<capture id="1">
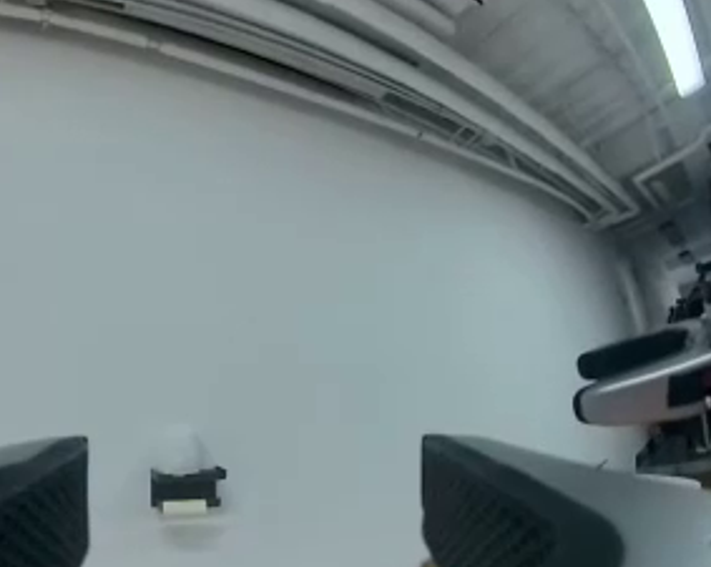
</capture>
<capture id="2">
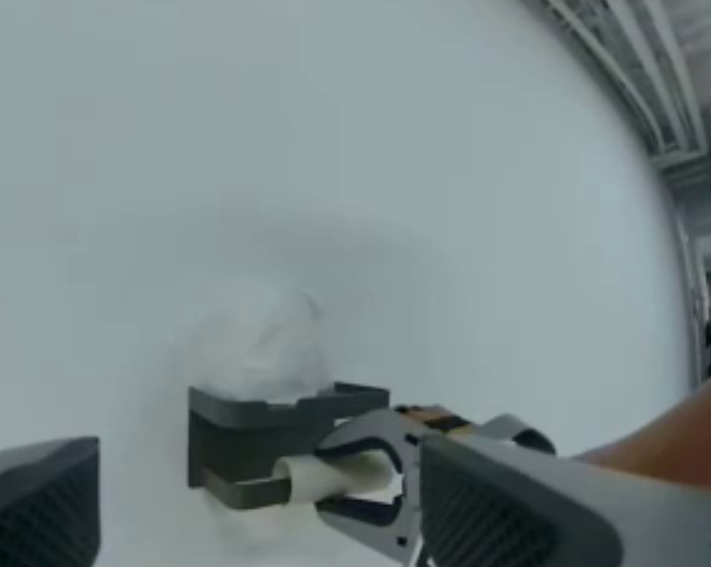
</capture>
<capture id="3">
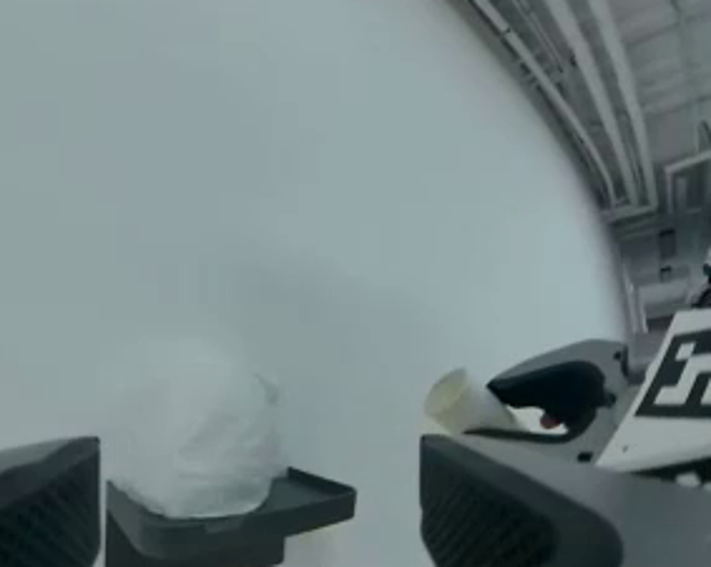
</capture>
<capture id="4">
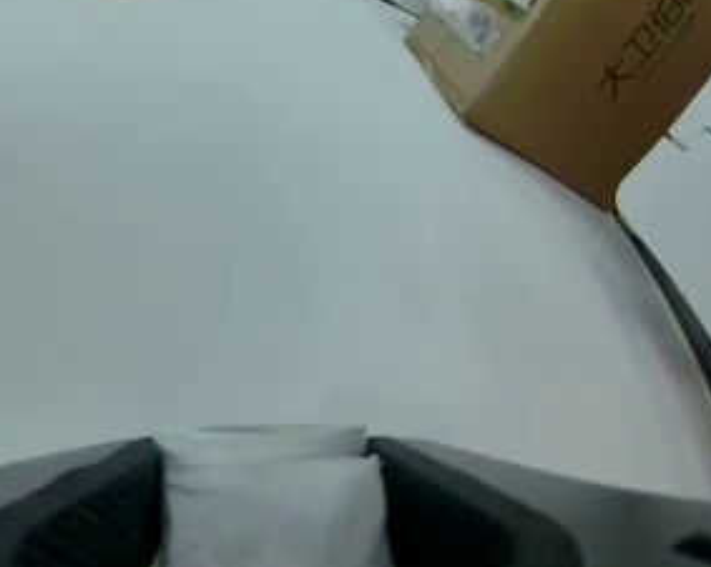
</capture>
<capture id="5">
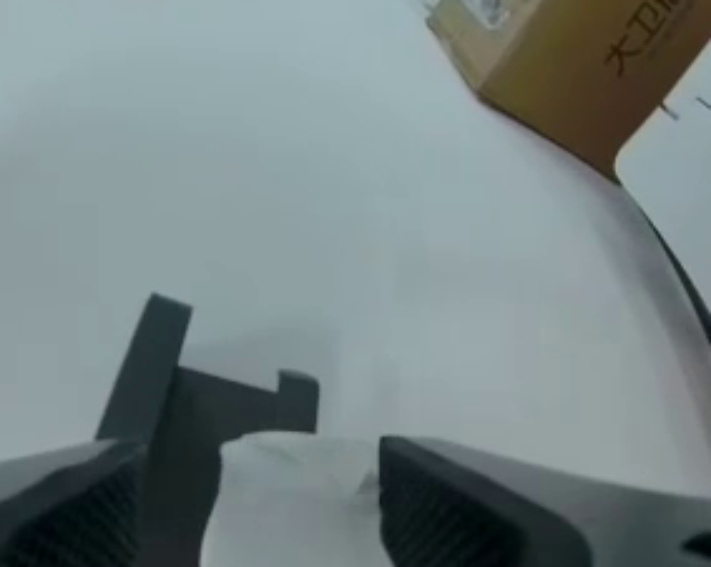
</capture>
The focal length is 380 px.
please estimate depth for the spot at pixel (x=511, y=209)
Approximately 53.2 cm
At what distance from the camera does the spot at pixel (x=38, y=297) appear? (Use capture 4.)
Approximately 16.0 cm
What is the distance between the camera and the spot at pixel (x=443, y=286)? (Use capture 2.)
Approximately 55.5 cm
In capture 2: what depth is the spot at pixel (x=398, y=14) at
Approximately 63.1 cm
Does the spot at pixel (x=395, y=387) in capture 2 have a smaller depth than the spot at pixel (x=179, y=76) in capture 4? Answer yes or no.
No
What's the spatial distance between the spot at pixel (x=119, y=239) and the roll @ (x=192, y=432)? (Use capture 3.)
Approximately 15.3 cm
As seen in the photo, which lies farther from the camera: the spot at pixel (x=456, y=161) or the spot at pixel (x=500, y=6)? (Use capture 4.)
The spot at pixel (x=500, y=6)
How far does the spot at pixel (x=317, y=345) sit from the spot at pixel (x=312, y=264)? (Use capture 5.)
Approximately 7.1 cm
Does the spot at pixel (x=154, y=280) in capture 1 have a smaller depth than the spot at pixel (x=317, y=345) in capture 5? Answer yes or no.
No
